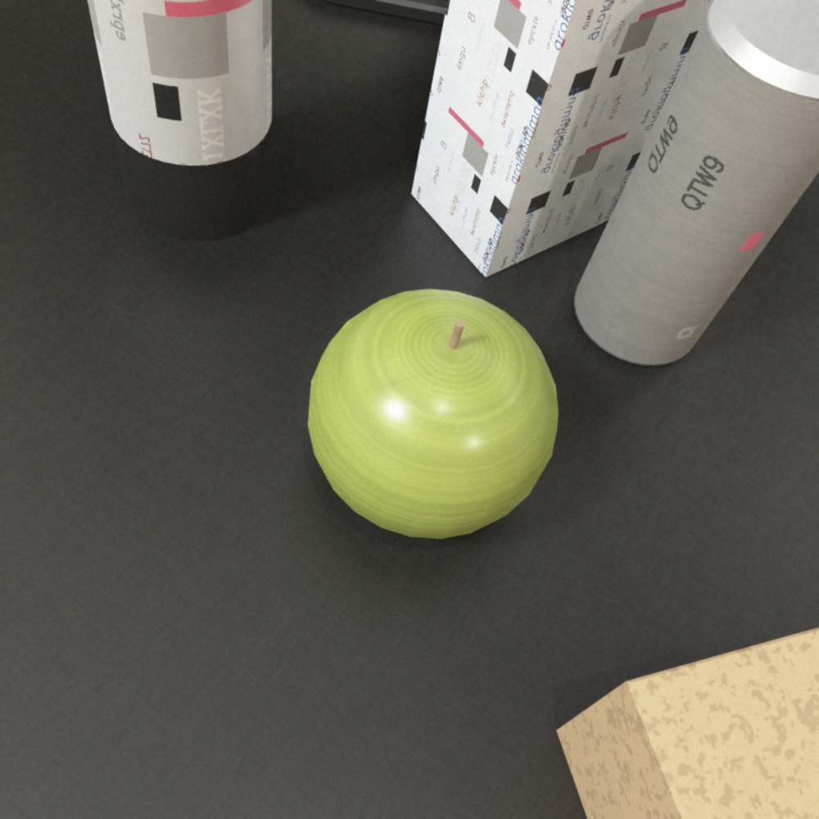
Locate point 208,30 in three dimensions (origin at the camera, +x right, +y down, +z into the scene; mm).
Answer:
(-63, -119, 261)

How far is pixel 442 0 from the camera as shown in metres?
0.434

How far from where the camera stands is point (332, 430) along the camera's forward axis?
0.240 meters

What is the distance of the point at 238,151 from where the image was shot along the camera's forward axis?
308 millimetres

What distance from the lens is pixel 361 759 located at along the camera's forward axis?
0.242 m

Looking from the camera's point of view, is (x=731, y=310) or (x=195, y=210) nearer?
(x=195, y=210)

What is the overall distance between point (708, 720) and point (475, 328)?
0.390 ft

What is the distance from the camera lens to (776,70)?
0.224 metres

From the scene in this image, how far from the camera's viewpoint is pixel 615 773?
218 mm

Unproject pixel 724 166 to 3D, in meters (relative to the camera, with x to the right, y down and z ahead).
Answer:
(0.095, -0.073, 0.249)

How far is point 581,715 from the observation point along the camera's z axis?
23.3 cm

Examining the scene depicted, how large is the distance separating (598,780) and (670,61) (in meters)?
0.244

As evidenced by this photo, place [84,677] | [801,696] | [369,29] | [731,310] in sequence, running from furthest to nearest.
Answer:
[369,29], [731,310], [84,677], [801,696]

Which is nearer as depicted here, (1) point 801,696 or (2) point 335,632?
(1) point 801,696

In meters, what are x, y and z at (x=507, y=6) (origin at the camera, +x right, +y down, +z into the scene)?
(0.032, -0.130, 0.268)

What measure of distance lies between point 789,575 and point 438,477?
147mm

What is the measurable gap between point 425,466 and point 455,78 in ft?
0.521

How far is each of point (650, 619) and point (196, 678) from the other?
148 mm

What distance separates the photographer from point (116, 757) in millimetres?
233

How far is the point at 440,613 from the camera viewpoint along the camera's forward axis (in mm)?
268

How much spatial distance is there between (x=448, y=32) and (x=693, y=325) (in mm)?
140

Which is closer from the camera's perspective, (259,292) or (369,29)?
(259,292)

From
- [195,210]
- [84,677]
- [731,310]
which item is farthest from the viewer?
[731,310]
